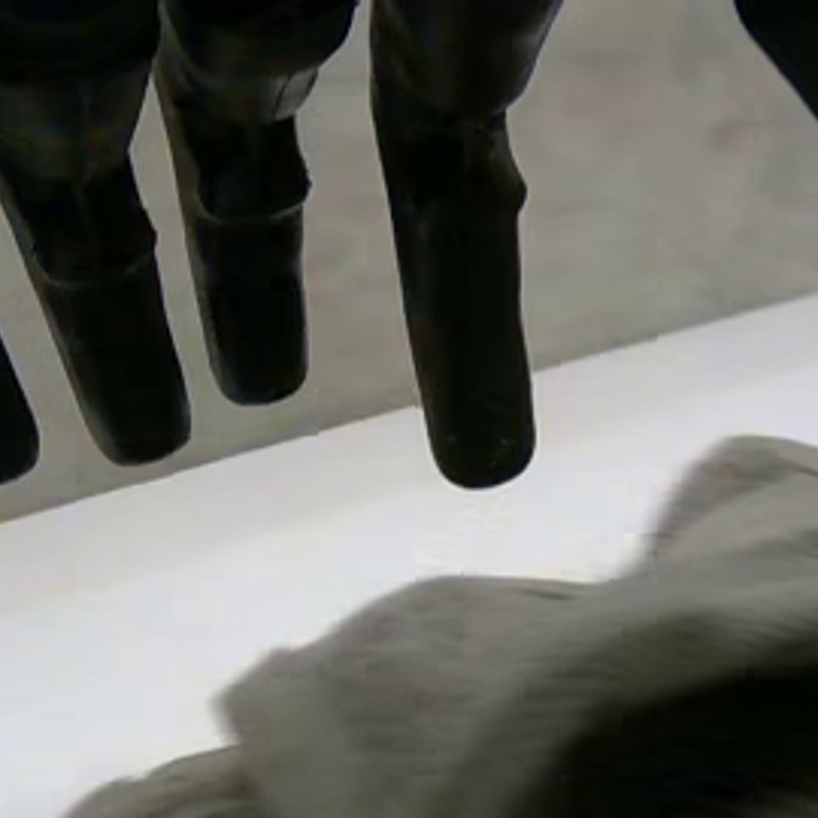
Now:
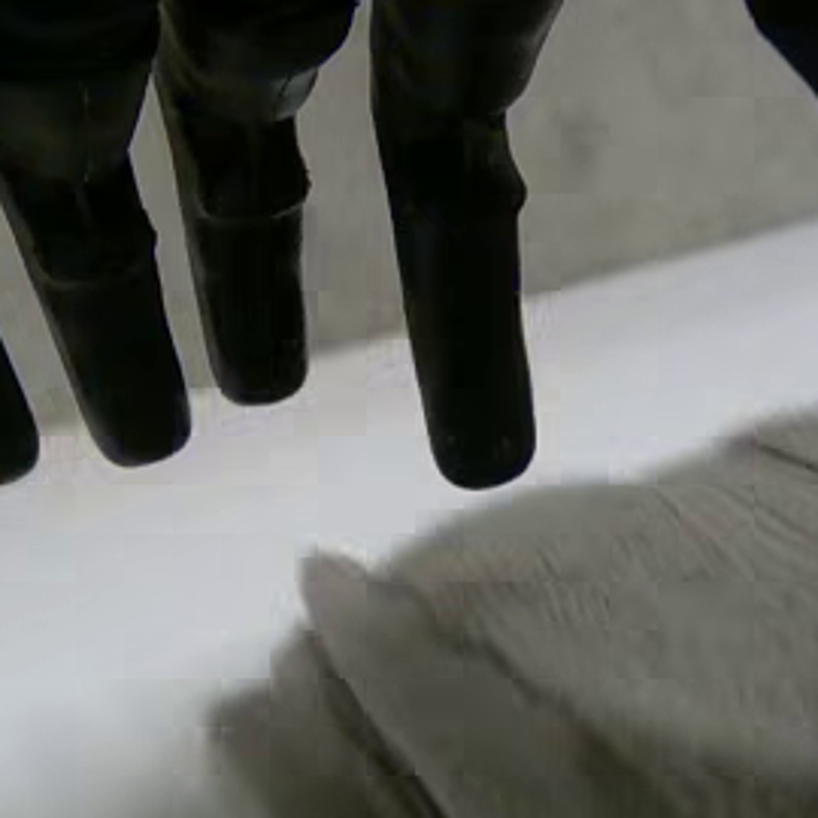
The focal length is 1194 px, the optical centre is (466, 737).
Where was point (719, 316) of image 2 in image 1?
[579, 430]
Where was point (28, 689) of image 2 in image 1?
out of view
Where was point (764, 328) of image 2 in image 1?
[620, 444]
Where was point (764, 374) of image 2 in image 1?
[613, 493]
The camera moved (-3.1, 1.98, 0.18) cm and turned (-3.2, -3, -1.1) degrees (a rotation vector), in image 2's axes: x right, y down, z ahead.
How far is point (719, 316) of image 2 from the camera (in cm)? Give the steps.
Match in image 1: (579, 430)
Lens distortion: small
With the camera's turn undone = (579, 430) rotated by (3.2, 3, 1.1) degrees = (651, 358)
Parallax in x = 651 − 719 = -68 px
Pixels from centre = 651 − 466 = 185 px
Depth = (focal length × move right − pixels from centre × move ahead) ÷ parallax = (1194 × (-3.1) − 185 × 0.18) ÷ (-68) = (-3701.4 − 33.3) ÷ (-68) = -3734.7 ÷ (-68) = 54.9 cm
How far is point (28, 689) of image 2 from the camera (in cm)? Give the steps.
Match in image 1: out of view, so can't triangulate
Depth ≈ 31.6 cm
